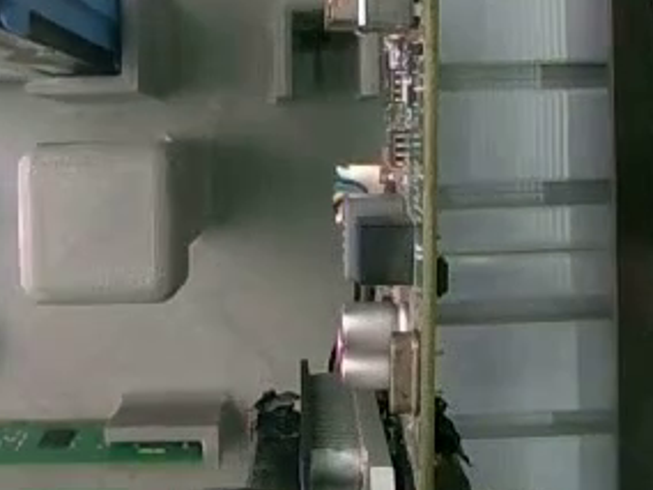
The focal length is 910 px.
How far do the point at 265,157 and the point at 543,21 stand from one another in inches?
4.10

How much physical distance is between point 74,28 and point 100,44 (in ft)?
0.077

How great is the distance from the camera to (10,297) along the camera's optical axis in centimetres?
30.2

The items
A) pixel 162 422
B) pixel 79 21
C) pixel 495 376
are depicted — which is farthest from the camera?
pixel 495 376

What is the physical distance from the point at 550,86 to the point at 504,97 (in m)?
0.016

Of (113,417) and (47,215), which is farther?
(113,417)

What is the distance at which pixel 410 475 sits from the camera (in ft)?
0.397

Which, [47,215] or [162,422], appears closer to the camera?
[47,215]

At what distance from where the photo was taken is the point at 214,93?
0.297m

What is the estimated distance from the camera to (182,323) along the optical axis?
0.306 metres

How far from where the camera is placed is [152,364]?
1.007 ft

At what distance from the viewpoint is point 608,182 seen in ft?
1.005

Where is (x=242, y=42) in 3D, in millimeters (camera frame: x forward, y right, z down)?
(295, -28, -67)

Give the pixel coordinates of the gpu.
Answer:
(410, 226)

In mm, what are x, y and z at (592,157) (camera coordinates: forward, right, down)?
(306, 90, -30)

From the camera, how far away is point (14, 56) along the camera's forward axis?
0.697ft

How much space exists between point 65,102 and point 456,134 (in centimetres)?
13.0

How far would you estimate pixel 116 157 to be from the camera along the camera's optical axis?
0.160 meters
